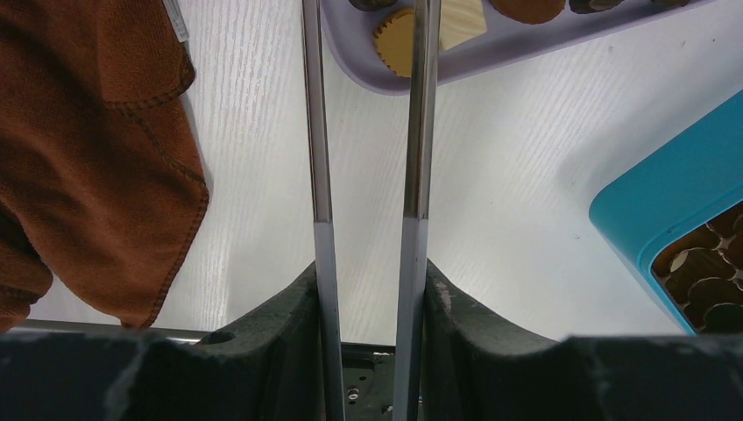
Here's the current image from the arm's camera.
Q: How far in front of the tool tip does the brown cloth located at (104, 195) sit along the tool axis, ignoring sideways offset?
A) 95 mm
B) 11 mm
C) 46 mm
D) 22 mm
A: C
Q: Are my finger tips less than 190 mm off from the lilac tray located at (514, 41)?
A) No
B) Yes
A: B
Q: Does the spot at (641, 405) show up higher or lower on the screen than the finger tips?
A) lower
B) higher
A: A
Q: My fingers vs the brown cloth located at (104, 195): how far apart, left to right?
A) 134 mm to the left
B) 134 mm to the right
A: A
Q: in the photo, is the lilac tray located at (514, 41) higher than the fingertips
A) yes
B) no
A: A
